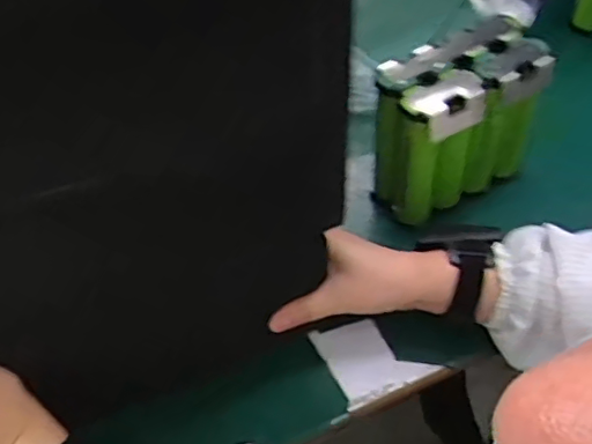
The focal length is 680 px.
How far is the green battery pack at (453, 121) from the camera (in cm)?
60.4
